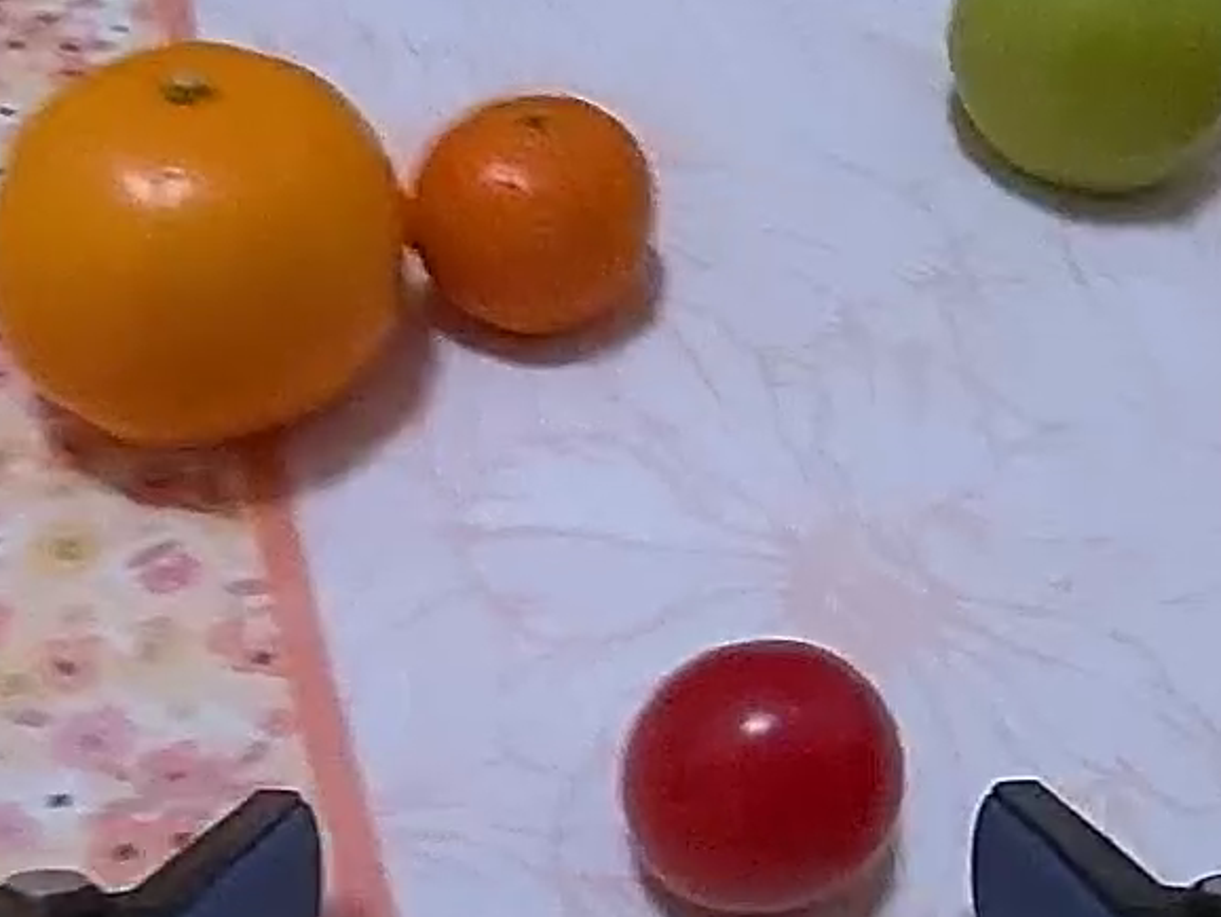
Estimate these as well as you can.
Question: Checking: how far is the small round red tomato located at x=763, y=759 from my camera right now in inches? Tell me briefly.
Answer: The depth is 6.3 inches.

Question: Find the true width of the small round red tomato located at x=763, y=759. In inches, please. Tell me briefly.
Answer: I'd put it at 1.2 inches.

